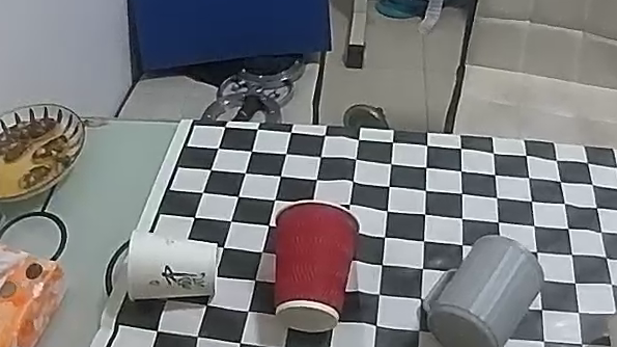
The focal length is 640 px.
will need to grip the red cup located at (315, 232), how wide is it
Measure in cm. 7.3 centimeters
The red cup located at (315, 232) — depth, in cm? 63.3 centimeters
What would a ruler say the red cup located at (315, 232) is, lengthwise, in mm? 129 millimeters
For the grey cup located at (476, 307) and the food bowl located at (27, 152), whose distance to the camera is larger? The food bowl
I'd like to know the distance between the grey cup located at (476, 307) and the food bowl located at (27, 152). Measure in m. 0.615 meters
